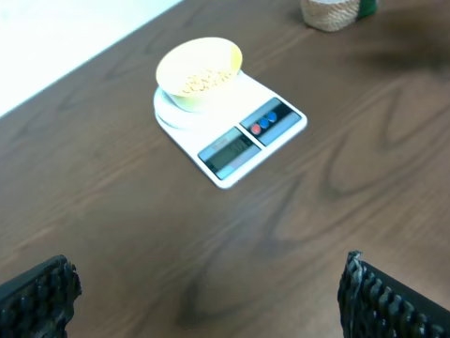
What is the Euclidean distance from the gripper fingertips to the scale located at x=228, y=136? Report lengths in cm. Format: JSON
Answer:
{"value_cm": 32.3}
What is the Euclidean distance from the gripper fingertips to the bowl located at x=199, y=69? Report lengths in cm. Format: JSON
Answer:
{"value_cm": 40.8}
